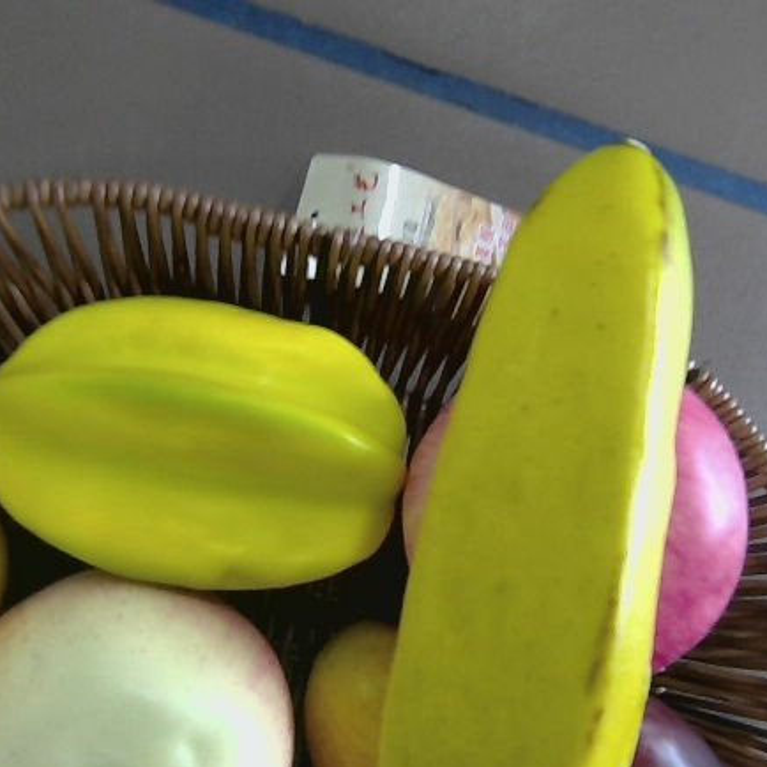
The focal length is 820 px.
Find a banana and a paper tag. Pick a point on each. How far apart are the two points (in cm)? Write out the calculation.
Banana: pixel (527, 617), depth ≈ 11.7 cm
Paper tag: pixel (366, 195), depth ≈ 25.3 cm
Gap across the image ≈ 10.3 cm
Depth gap = 25.3 − 11.7 = 13.6 cm
Distance = √(gap across the image² + depth gap²) = √(10.3² + 13.6²) = 17.1 cm
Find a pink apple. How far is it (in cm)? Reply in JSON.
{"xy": [115, 714], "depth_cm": 16.6}
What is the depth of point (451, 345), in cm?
23.3
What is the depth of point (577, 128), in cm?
27.2
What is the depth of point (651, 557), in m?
0.115
